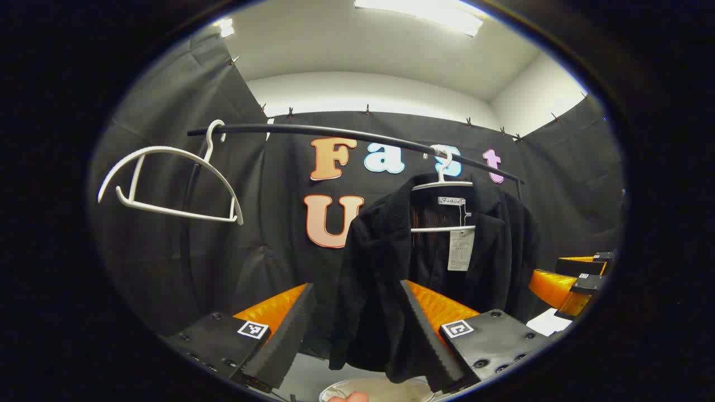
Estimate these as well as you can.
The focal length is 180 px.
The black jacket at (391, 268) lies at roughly 11 inches from the camera.
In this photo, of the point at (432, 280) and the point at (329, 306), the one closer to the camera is the point at (432, 280).
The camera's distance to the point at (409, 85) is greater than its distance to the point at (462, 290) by 51 inches.
